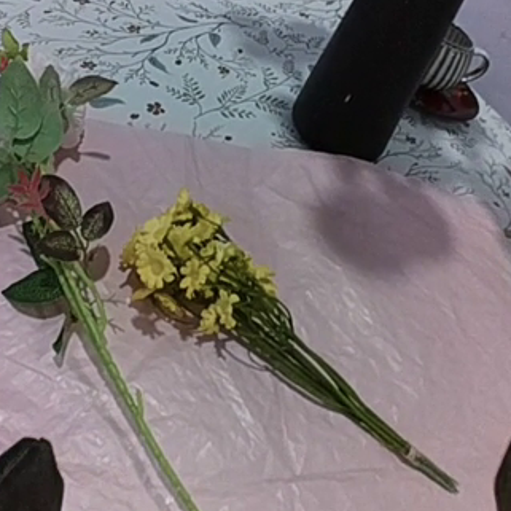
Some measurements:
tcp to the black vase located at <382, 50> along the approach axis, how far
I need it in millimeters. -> 369 mm.
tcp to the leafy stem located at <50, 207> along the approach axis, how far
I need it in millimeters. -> 201 mm.
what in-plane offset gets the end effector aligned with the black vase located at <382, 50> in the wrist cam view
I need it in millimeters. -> 83 mm right, 15 mm up.
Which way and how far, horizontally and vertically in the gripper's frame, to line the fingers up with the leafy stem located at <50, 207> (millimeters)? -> 132 mm left, 44 mm down.
